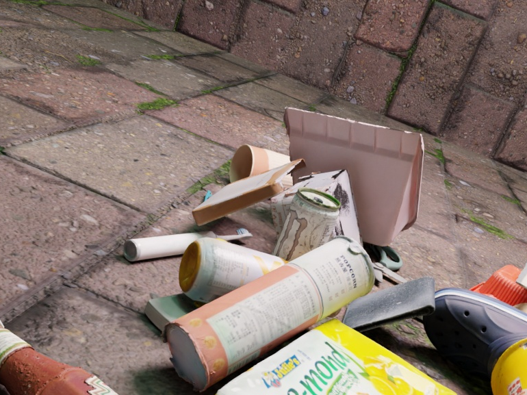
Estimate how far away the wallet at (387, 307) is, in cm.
78.5
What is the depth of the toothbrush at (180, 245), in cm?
82.7
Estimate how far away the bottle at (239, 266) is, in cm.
69.4
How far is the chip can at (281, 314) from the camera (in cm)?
61.3
